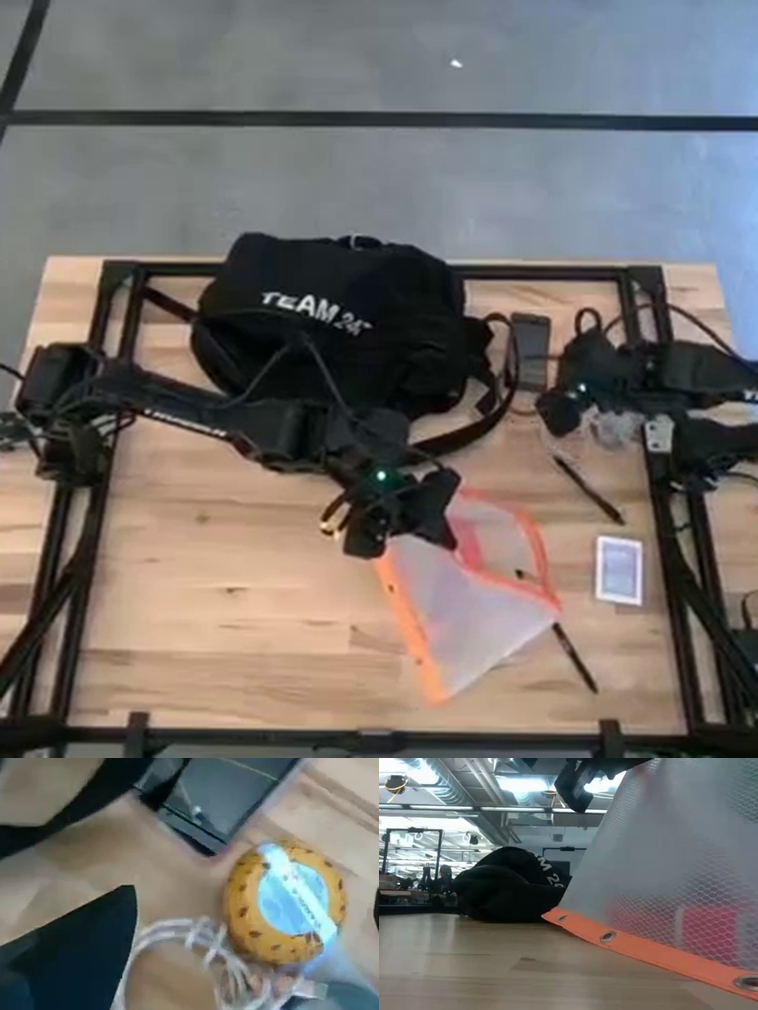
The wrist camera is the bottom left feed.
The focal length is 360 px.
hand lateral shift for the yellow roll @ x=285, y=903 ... 1.7 centimeters to the right
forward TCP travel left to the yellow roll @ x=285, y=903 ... 4.9 centimeters
